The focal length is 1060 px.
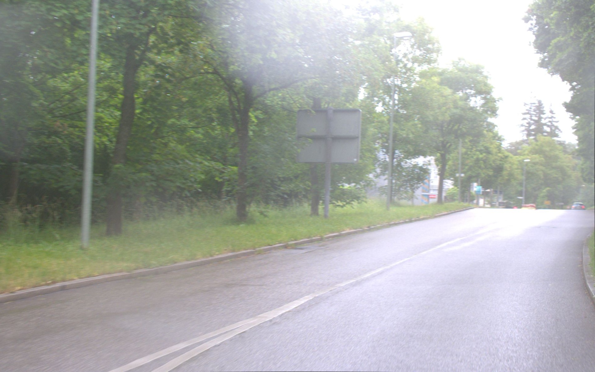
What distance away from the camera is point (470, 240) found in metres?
29.6

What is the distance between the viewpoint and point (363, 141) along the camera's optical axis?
39133 millimetres

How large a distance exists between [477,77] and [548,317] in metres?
63.4

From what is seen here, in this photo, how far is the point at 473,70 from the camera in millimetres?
75099

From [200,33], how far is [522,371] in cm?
2280

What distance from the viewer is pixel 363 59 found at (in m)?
37.0

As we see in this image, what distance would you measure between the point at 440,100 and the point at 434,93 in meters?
0.54

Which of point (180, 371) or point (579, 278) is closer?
point (180, 371)

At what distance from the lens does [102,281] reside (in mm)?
15484

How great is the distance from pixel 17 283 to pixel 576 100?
35746mm

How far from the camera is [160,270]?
17.7 m

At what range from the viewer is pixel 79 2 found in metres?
21.9

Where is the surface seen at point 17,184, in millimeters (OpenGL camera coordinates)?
(-10784, -106, -41134)

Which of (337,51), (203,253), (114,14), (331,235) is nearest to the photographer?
(203,253)

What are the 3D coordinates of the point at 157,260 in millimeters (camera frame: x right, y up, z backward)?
(-2362, -1323, -18153)

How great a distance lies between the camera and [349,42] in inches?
1396

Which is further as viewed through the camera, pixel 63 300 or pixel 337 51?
pixel 337 51

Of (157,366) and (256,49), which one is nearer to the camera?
(157,366)

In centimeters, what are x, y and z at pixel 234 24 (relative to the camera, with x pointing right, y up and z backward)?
(-158, 404, -2731)

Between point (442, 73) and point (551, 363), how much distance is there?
59.4 m

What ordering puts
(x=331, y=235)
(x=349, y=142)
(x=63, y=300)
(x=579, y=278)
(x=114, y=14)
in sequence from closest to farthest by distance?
(x=63, y=300)
(x=579, y=278)
(x=114, y=14)
(x=331, y=235)
(x=349, y=142)

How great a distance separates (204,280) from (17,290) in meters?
3.94

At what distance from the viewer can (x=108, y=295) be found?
1428 centimetres
